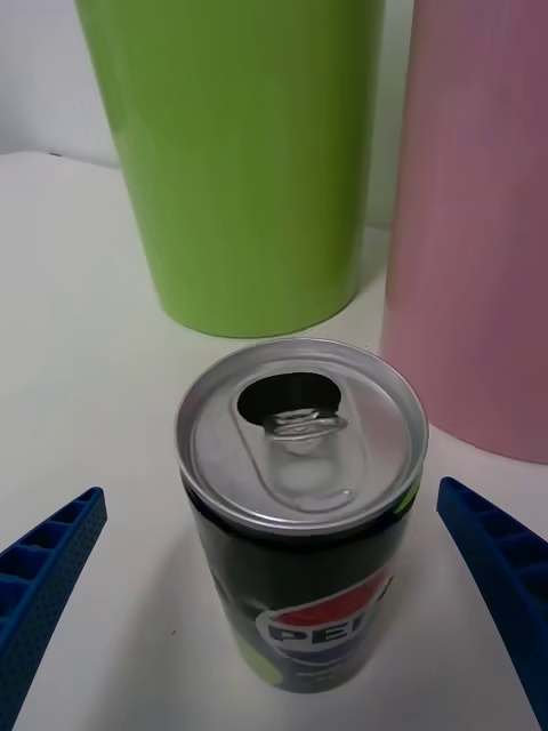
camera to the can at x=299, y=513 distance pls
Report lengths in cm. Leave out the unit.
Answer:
7.7
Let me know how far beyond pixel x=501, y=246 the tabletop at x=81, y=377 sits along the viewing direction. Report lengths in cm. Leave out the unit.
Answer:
10.9
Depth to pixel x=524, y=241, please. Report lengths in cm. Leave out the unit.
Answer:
14.8
